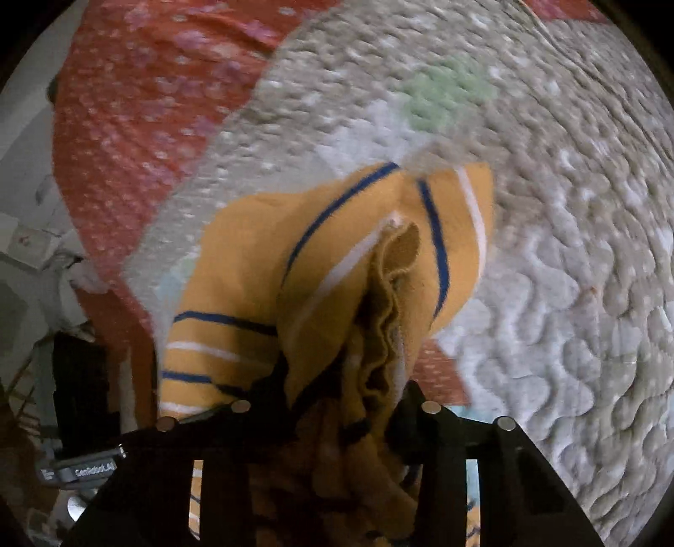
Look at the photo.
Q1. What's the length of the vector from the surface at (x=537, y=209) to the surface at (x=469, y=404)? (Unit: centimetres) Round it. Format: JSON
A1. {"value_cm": 10}

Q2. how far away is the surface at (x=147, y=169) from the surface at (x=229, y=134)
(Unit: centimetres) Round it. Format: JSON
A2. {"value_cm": 18}

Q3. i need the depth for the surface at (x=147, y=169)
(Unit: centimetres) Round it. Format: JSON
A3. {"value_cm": 30}

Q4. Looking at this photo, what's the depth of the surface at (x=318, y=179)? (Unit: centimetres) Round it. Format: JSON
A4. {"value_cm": 25}

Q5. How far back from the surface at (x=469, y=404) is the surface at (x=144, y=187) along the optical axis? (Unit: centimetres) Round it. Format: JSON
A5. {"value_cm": 23}

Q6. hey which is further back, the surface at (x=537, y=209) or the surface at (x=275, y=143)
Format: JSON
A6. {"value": "surface at (x=275, y=143)"}

